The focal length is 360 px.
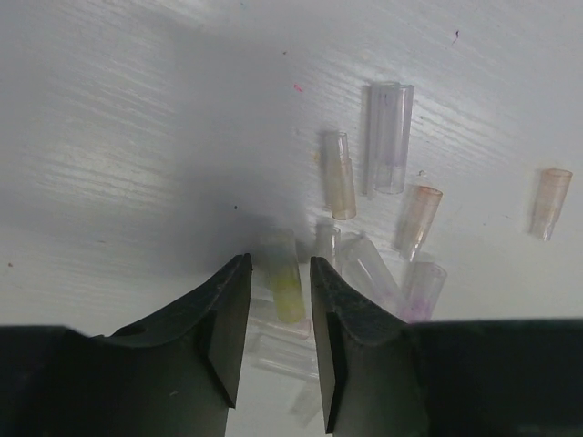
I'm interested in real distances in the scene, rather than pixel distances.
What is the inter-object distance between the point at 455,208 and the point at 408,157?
0.035 metres

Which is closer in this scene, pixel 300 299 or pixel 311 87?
pixel 311 87

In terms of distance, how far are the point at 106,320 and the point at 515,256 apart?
19.0cm

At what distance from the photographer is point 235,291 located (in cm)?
10.8

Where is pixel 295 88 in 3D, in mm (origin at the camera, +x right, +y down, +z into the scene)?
(1, -47, 123)

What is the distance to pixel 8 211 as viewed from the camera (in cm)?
12.4

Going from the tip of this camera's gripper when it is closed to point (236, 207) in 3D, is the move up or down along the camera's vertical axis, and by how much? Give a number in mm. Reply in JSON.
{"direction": "up", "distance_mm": 23}

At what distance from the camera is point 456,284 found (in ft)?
0.571

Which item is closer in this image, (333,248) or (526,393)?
(526,393)

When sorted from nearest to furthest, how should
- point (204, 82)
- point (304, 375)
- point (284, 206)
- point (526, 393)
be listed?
point (526, 393), point (204, 82), point (284, 206), point (304, 375)

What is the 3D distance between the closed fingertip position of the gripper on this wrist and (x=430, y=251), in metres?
0.070

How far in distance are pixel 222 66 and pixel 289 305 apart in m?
0.102

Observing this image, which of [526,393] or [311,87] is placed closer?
[526,393]

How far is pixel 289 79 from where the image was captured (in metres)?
0.122

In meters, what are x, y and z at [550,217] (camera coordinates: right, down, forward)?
(0.121, -0.003, 0.166)

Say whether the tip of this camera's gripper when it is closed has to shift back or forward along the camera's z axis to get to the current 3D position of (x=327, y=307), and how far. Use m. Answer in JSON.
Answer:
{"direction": "back", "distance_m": 0.057}

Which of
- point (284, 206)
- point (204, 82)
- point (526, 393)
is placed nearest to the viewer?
point (526, 393)

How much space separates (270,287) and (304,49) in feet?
0.310

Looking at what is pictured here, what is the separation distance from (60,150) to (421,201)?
0.449 ft

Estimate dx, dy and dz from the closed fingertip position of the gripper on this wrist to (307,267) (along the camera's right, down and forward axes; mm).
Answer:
(12, 3, 6)

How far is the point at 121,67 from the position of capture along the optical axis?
0.367ft

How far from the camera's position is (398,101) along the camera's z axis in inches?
5.09

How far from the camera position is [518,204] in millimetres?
160

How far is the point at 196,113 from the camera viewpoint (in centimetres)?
12.1

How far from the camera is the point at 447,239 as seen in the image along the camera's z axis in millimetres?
162

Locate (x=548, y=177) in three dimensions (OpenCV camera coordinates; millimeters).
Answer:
(113, -20, 157)

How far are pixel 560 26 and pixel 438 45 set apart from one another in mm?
48
